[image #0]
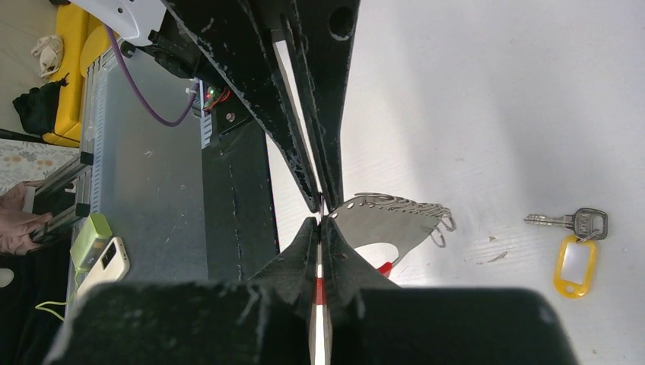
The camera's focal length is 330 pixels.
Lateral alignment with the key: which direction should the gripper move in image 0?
Right.
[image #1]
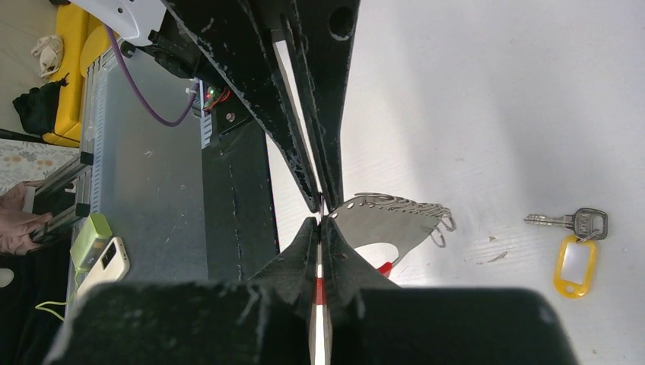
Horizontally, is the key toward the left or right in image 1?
Right.
